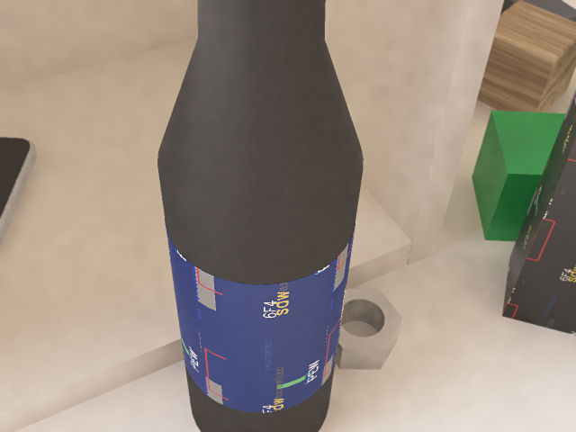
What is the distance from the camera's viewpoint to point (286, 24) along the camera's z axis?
16.3cm

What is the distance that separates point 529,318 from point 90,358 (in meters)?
0.199

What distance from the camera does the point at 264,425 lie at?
0.269 meters

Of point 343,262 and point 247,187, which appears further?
point 343,262

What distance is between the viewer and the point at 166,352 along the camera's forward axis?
31.2 centimetres

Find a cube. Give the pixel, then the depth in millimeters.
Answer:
(528, 59), 417 millimeters

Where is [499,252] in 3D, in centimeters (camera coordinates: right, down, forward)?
(10.9, 1.9, 37.1)

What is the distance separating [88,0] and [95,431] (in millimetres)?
245

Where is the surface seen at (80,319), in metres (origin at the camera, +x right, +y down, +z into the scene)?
(-0.090, 0.045, 0.315)

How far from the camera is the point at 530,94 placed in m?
0.430

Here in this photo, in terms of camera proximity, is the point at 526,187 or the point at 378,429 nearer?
the point at 378,429

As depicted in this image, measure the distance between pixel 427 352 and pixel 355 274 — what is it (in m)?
0.049

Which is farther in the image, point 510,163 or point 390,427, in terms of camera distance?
point 510,163

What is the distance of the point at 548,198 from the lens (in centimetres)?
29.2

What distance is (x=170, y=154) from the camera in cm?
19.6

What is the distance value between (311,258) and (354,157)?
0.031 metres

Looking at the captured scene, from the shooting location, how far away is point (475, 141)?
0.431 meters

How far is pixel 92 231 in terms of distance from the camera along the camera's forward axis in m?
0.350
